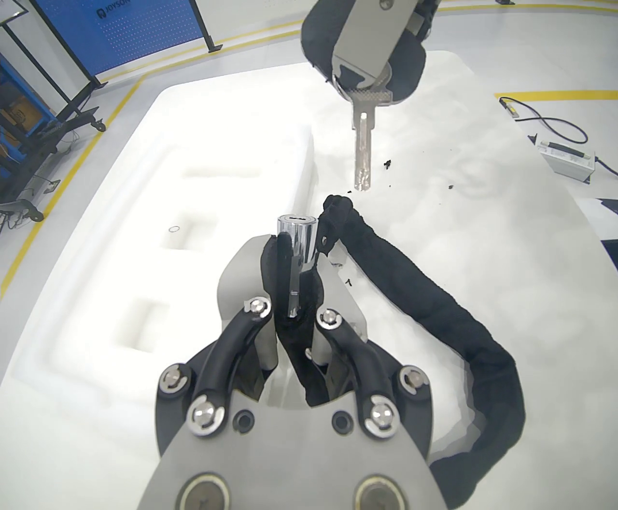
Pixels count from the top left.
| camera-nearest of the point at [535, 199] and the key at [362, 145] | The key at [362, 145]. |
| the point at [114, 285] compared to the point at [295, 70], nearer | The point at [114, 285]. |
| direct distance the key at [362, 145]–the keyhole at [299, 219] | 0.043 m. |
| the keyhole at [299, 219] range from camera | 0.105 m. |
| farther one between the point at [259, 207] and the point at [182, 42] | The point at [182, 42]. |
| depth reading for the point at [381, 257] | 0.199 m. |
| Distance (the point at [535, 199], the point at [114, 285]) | 0.418 m. |
